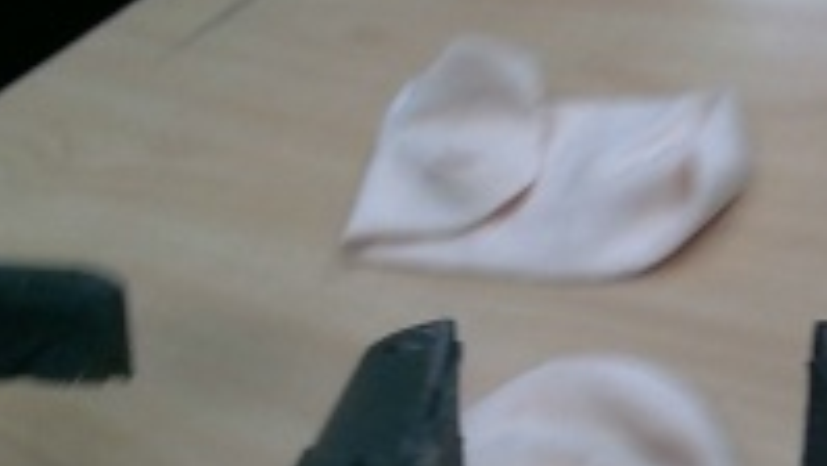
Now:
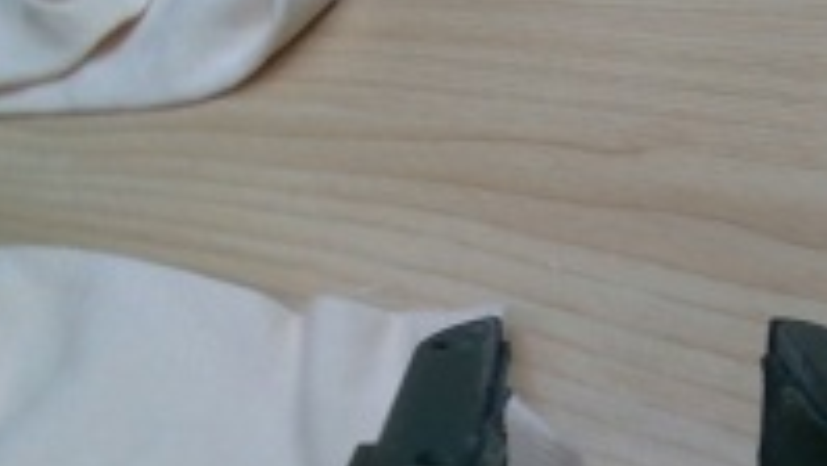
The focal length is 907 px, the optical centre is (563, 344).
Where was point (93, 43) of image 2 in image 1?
[492, 208]
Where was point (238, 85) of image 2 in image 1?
[645, 271]
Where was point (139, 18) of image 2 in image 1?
[531, 189]
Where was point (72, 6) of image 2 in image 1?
[477, 171]
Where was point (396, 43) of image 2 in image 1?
[808, 252]
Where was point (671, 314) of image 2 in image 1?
out of view
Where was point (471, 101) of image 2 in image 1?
out of view
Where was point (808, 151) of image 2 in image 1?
out of view
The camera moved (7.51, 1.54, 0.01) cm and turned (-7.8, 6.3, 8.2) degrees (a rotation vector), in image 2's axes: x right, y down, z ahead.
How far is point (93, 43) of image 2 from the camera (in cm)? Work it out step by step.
In image 1: (492, 208)
Lens distortion: small
Corrected for the turn = (492, 208) rotated by (7.8, -6.3, -8.2) degrees = (358, 95)
Shift in x = 358 - 93 = 265 px
Pixels from centre = 358 - 563 = -205 px
Depth = (focal length * move right - pixels from centre * move ahead) / shift = (907 * 7.51 - (-205) * 0.01) / 265 = (6811.57 - (-2.05)) / 265 = 6813.62 / 265 = 25.7 cm
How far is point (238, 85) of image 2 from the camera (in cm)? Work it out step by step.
In image 1: (645, 271)
Lens distortion: small
Corrected for the turn = (645, 271) rotated by (7.8, -6.3, -8.2) degrees = (526, 141)
Shift in x = 526 - 238 = 288 px
Pixels from centre = 526 - 563 = -37 px
Depth = (focal length * move right - pixels from centre * move ahead) / shift = (907 * 7.51 - (-37) * 0.01) / 288 = (6811.57 - (-0.37)) / 288 = 6811.94 / 288 = 23.7 cm
